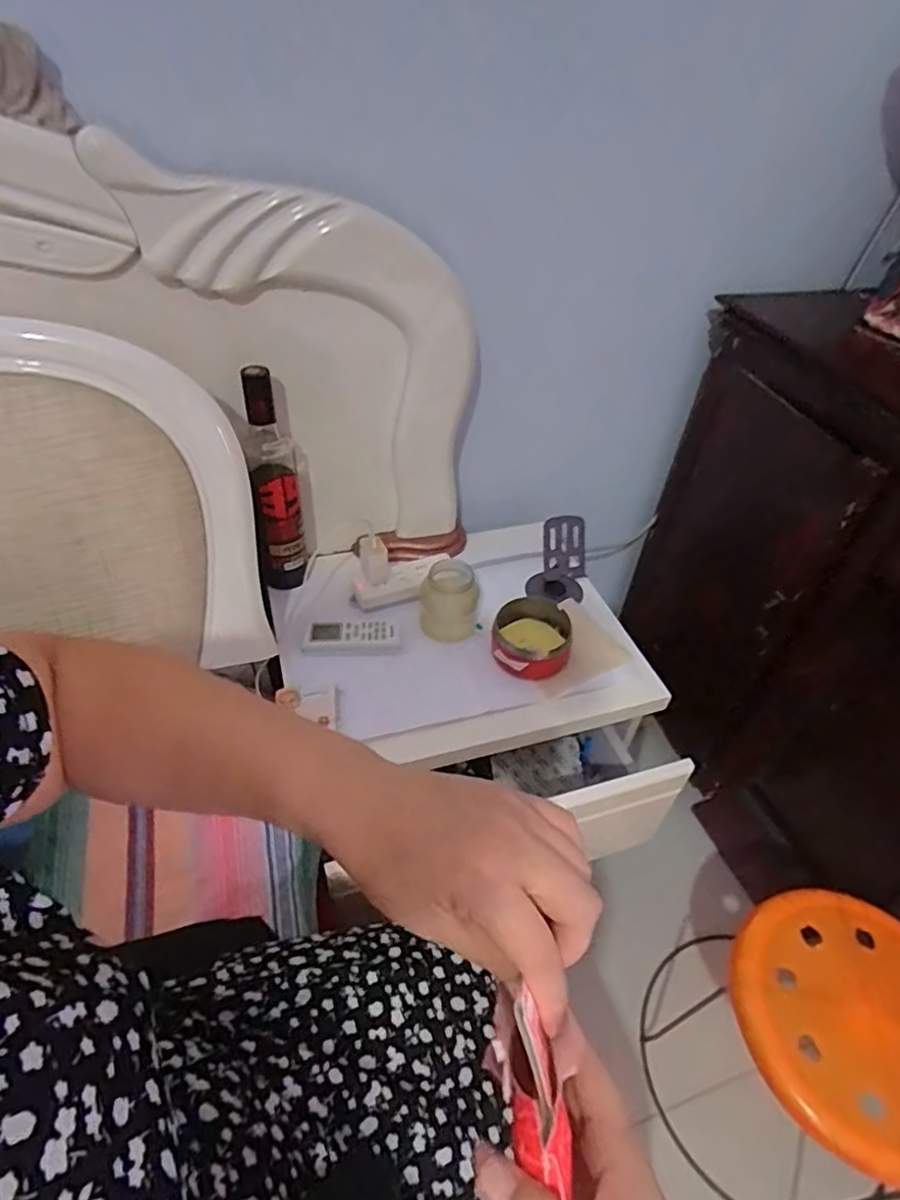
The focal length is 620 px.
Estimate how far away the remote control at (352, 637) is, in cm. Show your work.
Edge pixels: (305, 635), (401, 635)
Real size across the view: about 12.0 cm
Apparent size = 401 - 305 = 96 px
Depth = focal length * real size / apparent size = 620 * 12.0 / 96 = 77.5 cm
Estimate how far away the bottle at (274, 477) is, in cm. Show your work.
Edge pixels: (260, 366), (289, 590)
Real size across the view: about 28.1 cm
Apparent size = sqrt((289 - 260)^2 + (590 - 366)^2) = 226 px
Depth = focal length * real size / apparent size = 620 * 28.1 / 226 = 77.1 cm
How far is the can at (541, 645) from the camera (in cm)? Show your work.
Edge pixels: (531, 596), (532, 681)
Real size across the view: about 10.6 cm
Apparent size = sqrt((532 - 531)^2 + (681 - 596)^2) = 85 px
Depth = focal length * real size / apparent size = 620 * 10.6 / 85 = 77.3 cm
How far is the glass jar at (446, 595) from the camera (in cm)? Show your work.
Edge pixels: (448, 558), (448, 644)
Real size across the view: about 11.0 cm
Apparent size = 644 - 558 = 86 px
Depth = focal length * real size / apparent size = 620 * 11.0 / 86 = 79.3 cm
